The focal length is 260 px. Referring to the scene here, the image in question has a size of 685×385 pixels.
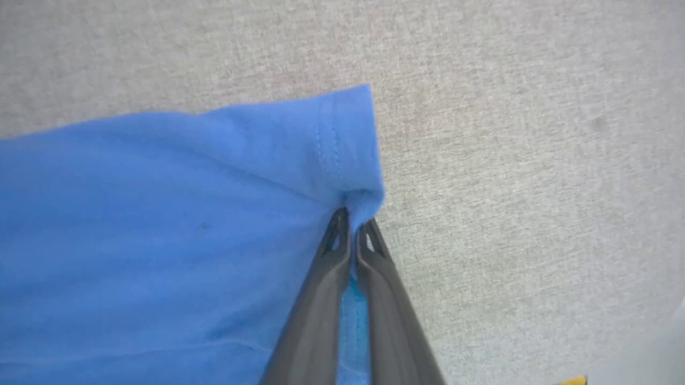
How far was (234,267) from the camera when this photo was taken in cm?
10.3

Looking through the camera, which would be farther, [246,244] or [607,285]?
[607,285]

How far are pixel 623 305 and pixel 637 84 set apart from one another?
0.361 ft

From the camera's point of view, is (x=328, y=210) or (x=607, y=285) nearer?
(x=328, y=210)

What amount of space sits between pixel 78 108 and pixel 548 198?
0.20m

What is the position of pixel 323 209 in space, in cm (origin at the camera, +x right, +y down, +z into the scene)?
(-0.8, 0.7, 10.3)

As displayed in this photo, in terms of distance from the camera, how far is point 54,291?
0.10m

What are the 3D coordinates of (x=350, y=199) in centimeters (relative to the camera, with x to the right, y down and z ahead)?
(0.3, 0.3, 10.2)

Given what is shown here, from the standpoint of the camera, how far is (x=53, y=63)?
9.6cm

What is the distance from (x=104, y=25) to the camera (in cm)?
9.6

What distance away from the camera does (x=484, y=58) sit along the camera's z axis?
11.0 cm

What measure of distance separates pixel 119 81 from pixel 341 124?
0.09 metres

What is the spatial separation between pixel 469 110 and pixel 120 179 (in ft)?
0.46

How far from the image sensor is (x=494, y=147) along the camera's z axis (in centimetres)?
11.4

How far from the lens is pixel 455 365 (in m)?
0.12

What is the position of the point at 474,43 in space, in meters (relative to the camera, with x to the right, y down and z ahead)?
(0.056, -0.062, 0.110)

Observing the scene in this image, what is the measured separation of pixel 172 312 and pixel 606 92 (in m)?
0.21

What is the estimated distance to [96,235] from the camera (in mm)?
96

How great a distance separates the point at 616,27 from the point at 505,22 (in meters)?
0.06

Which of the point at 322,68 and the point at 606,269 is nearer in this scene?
the point at 322,68

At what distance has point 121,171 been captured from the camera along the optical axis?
93 mm
